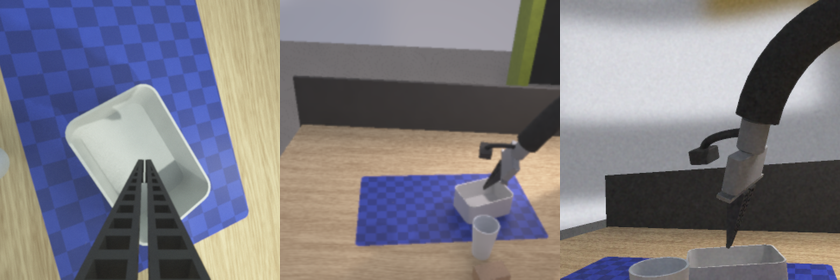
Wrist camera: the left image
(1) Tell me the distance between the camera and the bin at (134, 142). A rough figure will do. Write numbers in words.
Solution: twenty-three centimetres
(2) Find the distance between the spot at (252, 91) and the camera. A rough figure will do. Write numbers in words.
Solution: twenty-eight centimetres
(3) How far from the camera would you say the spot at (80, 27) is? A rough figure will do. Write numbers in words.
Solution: twenty-two centimetres
